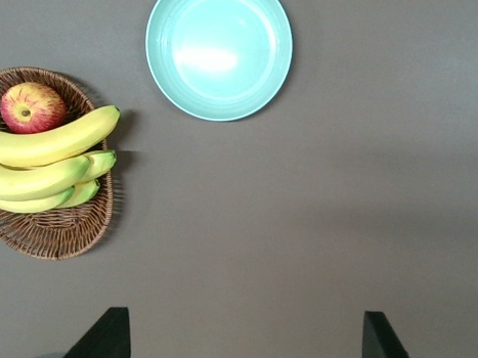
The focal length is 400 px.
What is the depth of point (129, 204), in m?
0.605
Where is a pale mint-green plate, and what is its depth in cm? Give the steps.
Location: (218, 44)
Edge pixels: (145, 44), (293, 44)
Size in pixels = 293 - 145 = 148 px
Actual size: about 19.9 cm
Distance from the camera = focal length * actual size / size in pixels = 400 * 19.9 / 148 = 53.8 cm
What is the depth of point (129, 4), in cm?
54.5
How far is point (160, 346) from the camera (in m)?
0.656
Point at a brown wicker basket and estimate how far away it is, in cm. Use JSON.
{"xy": [43, 230], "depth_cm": 60.2}
